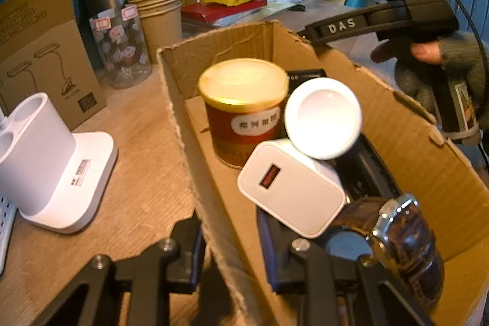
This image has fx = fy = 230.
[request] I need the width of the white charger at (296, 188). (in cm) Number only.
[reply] 3.1
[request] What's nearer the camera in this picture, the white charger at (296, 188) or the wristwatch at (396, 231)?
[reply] wristwatch
